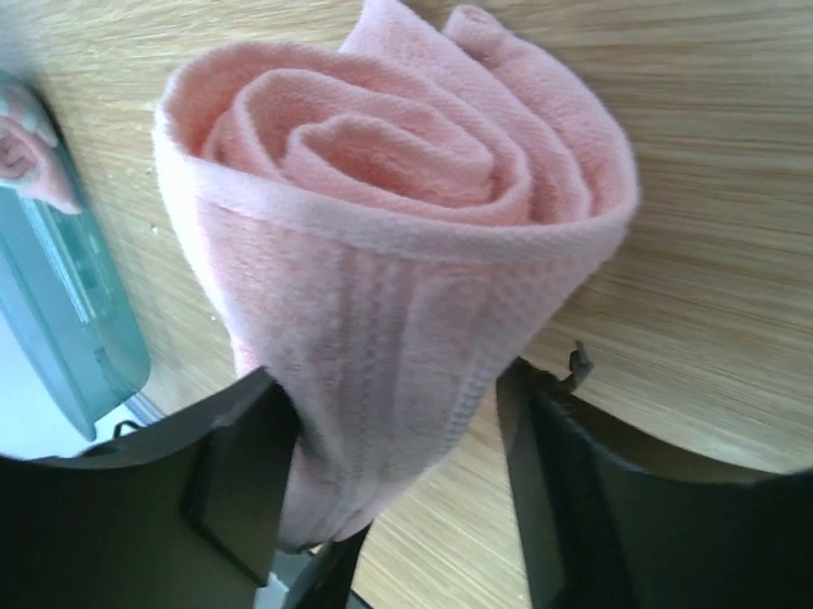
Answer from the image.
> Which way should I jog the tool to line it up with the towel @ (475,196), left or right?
Right
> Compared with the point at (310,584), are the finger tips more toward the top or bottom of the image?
Top
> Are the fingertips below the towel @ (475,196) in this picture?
Yes
